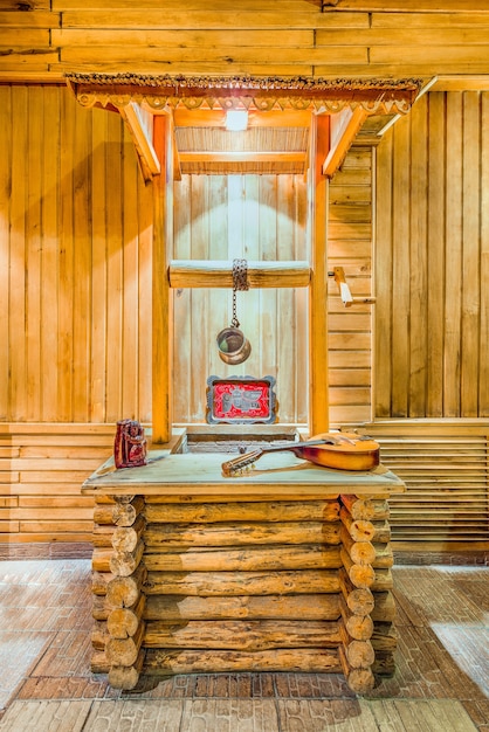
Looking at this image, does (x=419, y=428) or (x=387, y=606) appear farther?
(x=419, y=428)

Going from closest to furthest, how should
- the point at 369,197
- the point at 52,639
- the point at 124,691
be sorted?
the point at 124,691
the point at 52,639
the point at 369,197

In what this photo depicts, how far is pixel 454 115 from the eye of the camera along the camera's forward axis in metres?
4.62

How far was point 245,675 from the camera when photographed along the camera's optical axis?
9.72 ft

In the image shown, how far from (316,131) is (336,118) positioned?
211mm

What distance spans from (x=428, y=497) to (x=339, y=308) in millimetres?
2057

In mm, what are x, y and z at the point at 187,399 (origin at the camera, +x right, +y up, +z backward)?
(-571, -336, -4746)

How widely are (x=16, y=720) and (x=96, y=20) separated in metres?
4.49

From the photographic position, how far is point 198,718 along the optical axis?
8.52 ft

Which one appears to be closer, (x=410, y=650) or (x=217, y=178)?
(x=410, y=650)

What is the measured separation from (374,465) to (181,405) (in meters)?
2.29

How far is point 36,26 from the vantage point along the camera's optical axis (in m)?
3.38

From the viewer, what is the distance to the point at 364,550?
9.09 feet

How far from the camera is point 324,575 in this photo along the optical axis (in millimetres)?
3070

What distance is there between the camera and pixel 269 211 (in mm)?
4695

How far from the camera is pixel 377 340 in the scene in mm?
4637

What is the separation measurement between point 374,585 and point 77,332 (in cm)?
344

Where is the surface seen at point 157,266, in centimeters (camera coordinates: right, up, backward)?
(-67, 77, -364)

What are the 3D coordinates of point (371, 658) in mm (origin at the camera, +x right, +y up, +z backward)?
(745, -1721, -2768)

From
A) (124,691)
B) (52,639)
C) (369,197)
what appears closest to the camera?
(124,691)

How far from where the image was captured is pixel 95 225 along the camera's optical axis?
4.61 m

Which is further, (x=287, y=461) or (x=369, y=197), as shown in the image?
(x=369, y=197)

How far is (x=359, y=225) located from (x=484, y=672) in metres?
3.69
